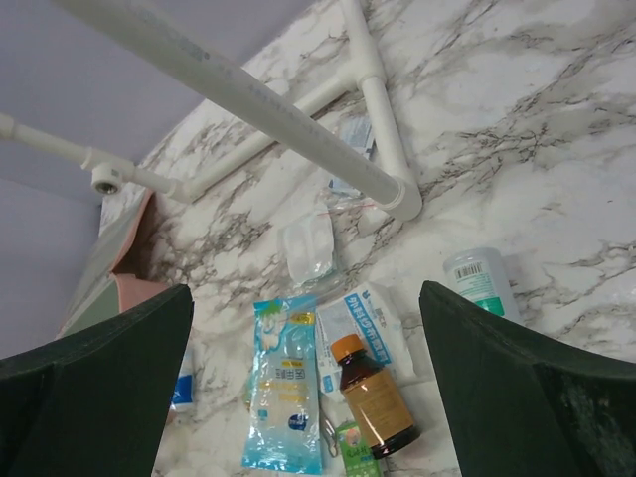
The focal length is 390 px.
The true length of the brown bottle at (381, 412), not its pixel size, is 9.8 cm.
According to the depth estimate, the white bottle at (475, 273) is 29.3 cm from the camera.
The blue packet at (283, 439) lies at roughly 39.5 cm from the camera.
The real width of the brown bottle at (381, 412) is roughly 4.2 cm.
